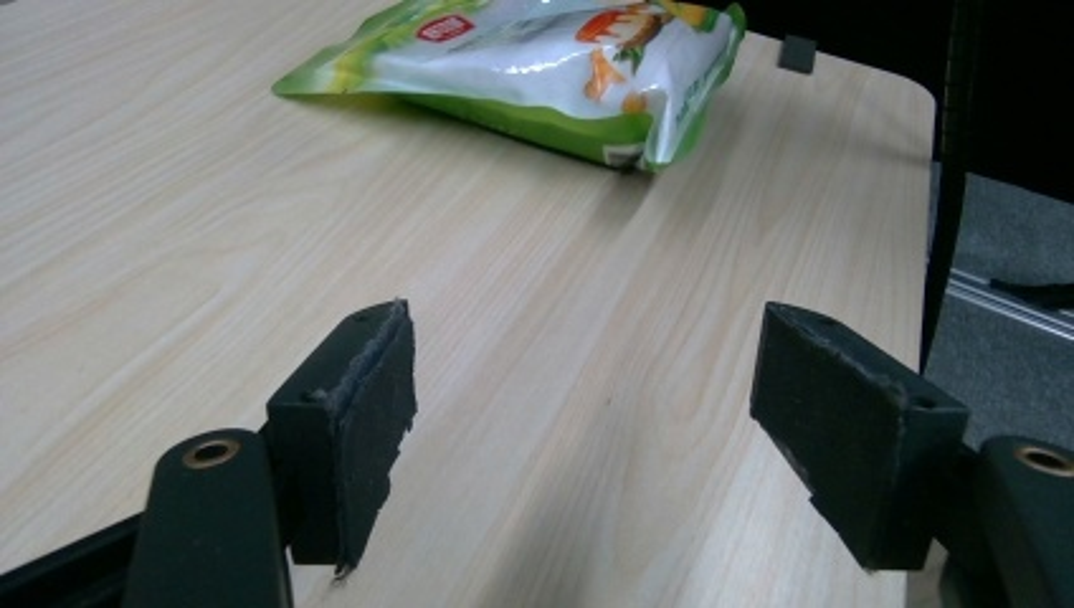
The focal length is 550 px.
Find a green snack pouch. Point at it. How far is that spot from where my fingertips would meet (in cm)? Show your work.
Where the fingertips would meet: at (584, 340), depth ≈ 11.4 cm
Green snack pouch: at (533, 62), depth ≈ 22.9 cm
Forward = object depth - fingertip depth = 22.9 - 11.4 = 11.5 cm
Right of the fingertips ≈ -1.1 cm
Down from the fingertips ≈ -10.9 cm
Distance = √(forward² + right² + down²) = √(11.5² + (-1.1)² + (-10.9)²) = 15.9 cm
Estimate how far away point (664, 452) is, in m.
0.17
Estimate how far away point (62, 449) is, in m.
0.15
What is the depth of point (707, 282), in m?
0.21
